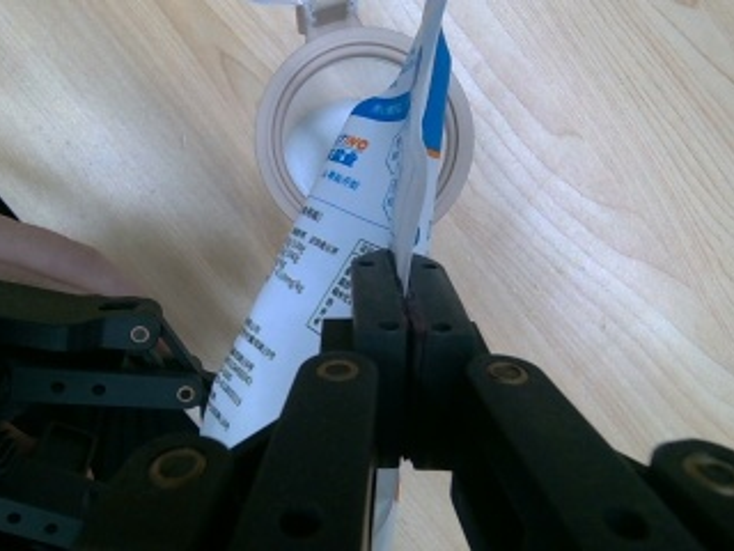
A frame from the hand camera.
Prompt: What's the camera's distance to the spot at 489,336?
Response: In this image, the depth of the spot at 489,336 is roughly 285mm.

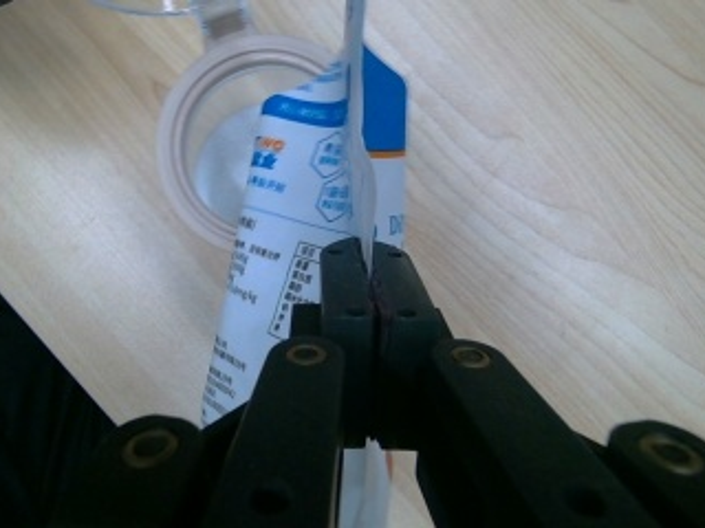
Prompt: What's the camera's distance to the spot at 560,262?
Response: In this image, the depth of the spot at 560,262 is roughly 266mm.

